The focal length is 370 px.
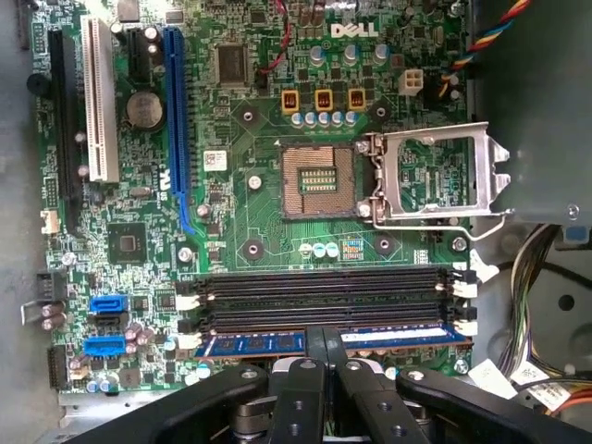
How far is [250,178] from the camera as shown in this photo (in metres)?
0.208

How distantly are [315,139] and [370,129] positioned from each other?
0.031 m

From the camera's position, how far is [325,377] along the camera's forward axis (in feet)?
0.354

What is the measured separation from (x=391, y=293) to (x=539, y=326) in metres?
0.100

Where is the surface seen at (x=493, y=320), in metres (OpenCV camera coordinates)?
(0.121, 0.058, 0.223)

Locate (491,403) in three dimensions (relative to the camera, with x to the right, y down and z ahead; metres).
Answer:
(0.048, 0.044, 0.090)

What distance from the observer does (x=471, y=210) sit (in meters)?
0.186

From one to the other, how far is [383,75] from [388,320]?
138 mm

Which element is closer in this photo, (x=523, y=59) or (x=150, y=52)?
(x=523, y=59)

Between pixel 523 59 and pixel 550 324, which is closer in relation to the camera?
pixel 523 59

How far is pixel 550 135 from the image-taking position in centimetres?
15.4

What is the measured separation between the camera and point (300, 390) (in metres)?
0.095

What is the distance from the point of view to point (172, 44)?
7.71 inches

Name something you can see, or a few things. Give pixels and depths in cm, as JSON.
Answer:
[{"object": "open processor socket", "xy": [316, 180], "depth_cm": 20.7}, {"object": "ram", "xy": [250, 344], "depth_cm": 19.1}]

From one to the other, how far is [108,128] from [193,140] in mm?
45

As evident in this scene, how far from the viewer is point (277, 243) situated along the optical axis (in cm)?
20.9

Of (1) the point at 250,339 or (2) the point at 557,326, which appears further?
(2) the point at 557,326

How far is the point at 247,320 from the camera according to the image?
206mm
